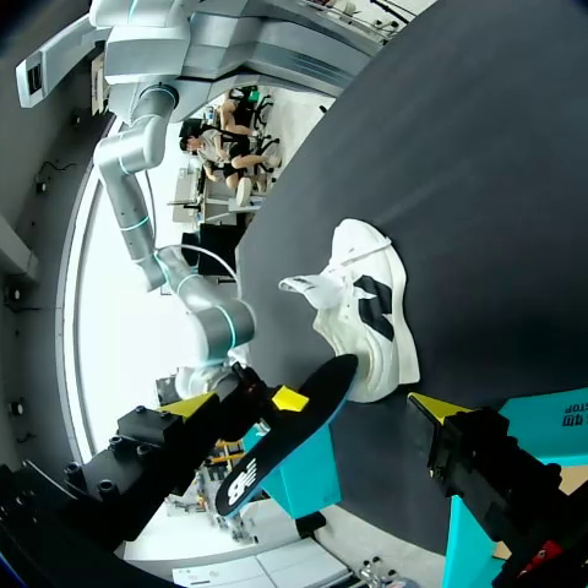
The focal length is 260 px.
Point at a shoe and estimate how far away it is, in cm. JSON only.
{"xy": [355, 297], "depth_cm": 34.9}
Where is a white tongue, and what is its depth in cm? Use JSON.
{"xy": [322, 290], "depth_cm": 32.8}
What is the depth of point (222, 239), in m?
2.147
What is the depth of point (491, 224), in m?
0.244
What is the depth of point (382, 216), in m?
0.403
